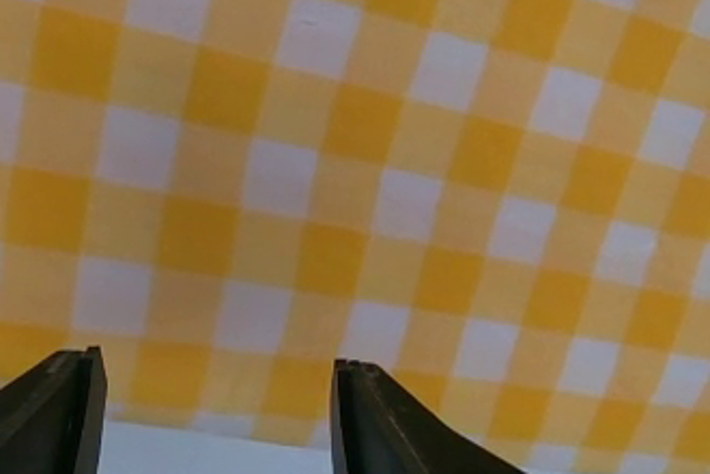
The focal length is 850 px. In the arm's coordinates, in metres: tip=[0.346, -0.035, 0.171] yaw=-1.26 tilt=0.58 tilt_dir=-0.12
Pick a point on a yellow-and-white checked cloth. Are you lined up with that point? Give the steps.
Yellow-and-white checked cloth: pixel (506, 80)
Spot straight below the gripper: (115, 180)
Offset right in the image ≈ 0.145 m
Offset up in the image ≈ 0.028 m
Image right, in the arm's axes = (cos(yaw), sin(yaw)) = (cos(-1.26), sin(-1.26)) = (0.306, -0.952)
Image up, in the arm's axes = (-sin(yaw), cos(yaw)) = (0.952, 0.306)
Move = offset right × image right + offset up × image up = 0.145 × (0.306, -0.952) + 0.028 × (0.952, 0.306) = (0.071, -0.129) m
New position = tip + move = (0.346, -0.035) + (0.071, -0.129) = (0.417, -0.164) m
Length of the move = √(0.071² + (-0.129)²) = 0.147 m
Lined up (within 0.02 m)? 0.147 ≥ 0.02, so no
